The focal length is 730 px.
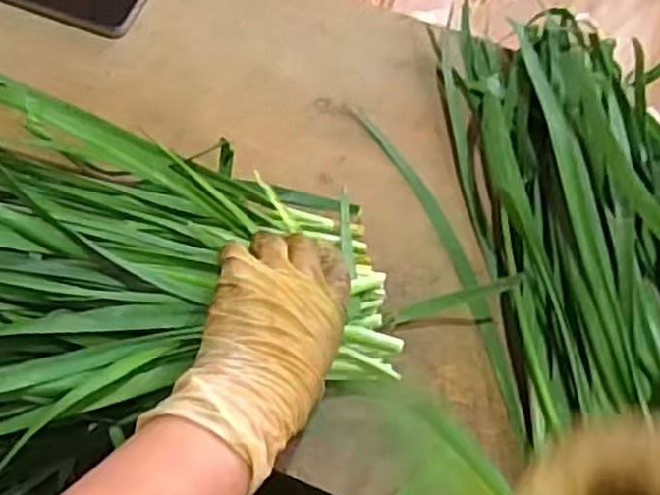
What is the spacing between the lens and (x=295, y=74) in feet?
2.000

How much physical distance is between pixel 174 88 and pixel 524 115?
27.1 centimetres

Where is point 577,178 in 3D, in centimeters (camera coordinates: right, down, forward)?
(16.0, -4.5, 54.2)

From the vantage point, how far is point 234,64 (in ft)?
1.974

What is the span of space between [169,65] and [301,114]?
0.375 feet

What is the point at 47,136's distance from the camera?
0.532 m

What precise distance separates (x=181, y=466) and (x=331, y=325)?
14.4 centimetres

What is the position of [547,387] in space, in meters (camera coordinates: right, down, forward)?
(0.131, 0.089, 0.494)

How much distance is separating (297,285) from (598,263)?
0.210 m

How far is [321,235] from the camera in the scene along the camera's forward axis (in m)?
0.496

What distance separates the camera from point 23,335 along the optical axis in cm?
38.8

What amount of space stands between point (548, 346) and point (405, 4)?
0.611m

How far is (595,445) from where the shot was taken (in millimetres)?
264

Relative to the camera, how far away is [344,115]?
0.599 metres

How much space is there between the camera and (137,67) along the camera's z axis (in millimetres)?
582

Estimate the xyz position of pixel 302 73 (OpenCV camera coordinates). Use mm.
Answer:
(-27, -141, 611)

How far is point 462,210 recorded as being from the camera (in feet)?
1.870

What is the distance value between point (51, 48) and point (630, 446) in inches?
19.83
